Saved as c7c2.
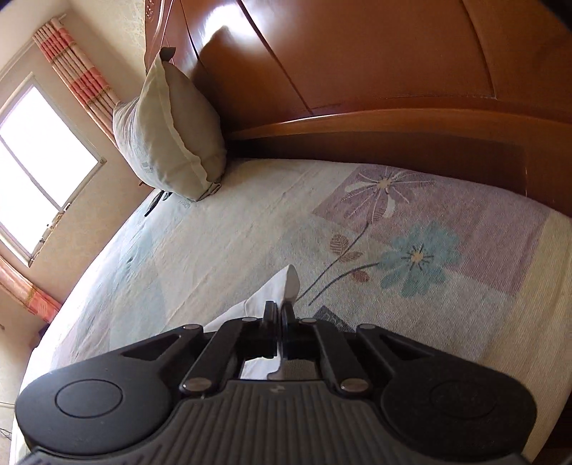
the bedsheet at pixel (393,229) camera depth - 20.0 cm.
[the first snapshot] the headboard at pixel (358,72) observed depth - 21.1 cm.
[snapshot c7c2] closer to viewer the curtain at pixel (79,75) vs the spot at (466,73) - The spot at (466,73).
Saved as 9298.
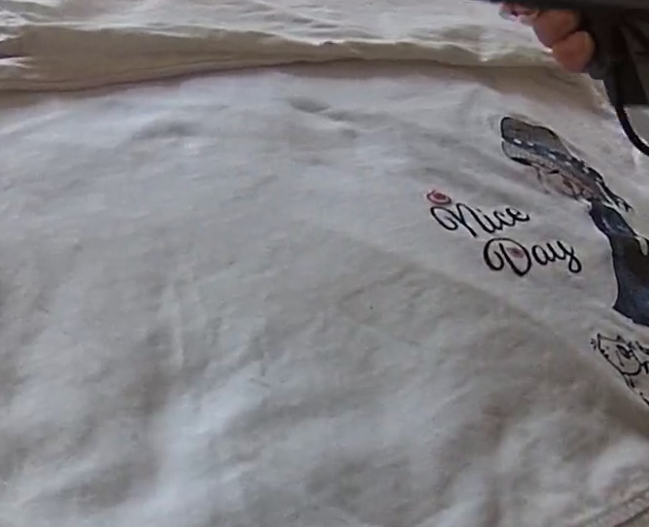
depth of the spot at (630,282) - 33.0 cm.
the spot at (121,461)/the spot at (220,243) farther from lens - The spot at (220,243).
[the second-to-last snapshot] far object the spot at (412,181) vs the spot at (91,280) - The spot at (91,280).
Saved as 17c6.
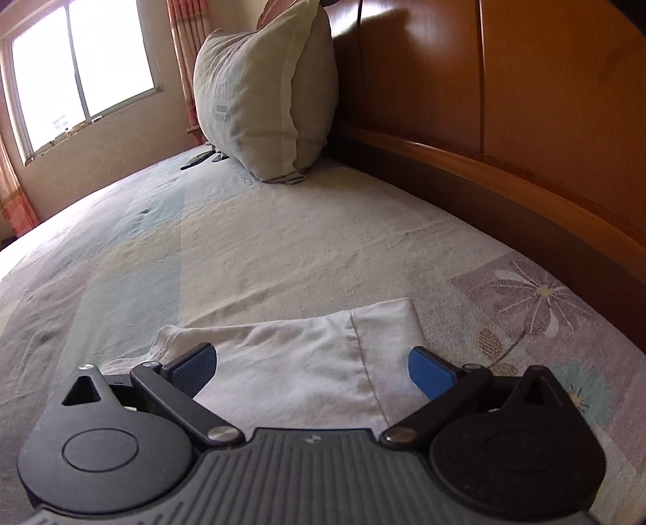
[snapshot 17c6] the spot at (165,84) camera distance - 179.0 cm.
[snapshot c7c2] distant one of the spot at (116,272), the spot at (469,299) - The spot at (116,272).
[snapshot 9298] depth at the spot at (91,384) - 19.6 cm.
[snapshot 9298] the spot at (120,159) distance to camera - 27.4 cm.
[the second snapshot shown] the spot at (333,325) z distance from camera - 24.3 cm.
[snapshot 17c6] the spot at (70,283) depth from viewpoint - 38.1 cm.
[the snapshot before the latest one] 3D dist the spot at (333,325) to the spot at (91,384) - 8.4 cm.
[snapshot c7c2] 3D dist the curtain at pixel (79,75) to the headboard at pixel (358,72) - 256.5 cm.
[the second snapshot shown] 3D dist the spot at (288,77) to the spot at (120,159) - 12.1 cm.
